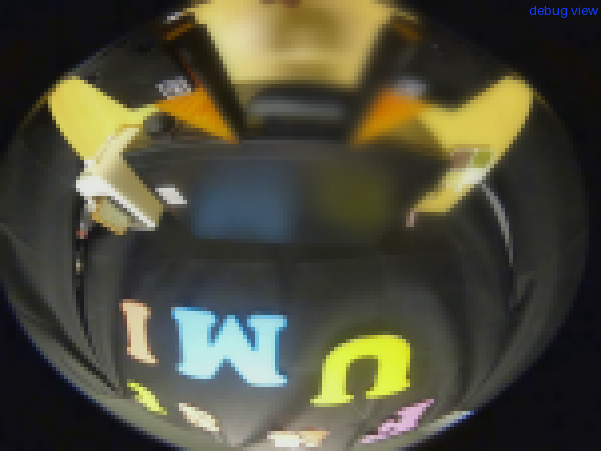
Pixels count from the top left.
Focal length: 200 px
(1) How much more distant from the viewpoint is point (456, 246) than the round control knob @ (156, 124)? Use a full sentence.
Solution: The range offset of point (456, 246) beyond the round control knob @ (156, 124) is 43.2 centimetres.
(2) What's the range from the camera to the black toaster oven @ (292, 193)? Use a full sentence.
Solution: The distance between the camera and the black toaster oven @ (292, 193) comes out to 20.7 centimetres.
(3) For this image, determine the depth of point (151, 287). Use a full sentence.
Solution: In camera coordinates, point (151, 287) has a depth of 57.4 centimetres.
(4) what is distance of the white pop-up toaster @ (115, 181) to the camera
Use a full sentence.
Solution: From the look of it, the white pop-up toaster @ (115, 181) is 23.6 centimetres from the camera.
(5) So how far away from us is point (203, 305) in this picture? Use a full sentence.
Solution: The distance from the camera to point (203, 305) is 55.9 centimetres.
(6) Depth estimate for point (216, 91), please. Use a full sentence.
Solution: The range from the camera to point (216, 91) is 7.4 centimetres.
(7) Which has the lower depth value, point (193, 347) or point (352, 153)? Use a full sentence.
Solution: Depth-wise, of point (193, 347) and point (352, 153), the nearer is point (352, 153).
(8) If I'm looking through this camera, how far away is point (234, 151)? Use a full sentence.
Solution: Point (234, 151) appears at a camera distance of 15.0 centimetres.
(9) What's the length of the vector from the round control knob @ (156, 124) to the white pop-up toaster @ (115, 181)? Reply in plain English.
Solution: Straight-line distance, the round control knob @ (156, 124) to the white pop-up toaster @ (115, 181): 19.5 centimetres.
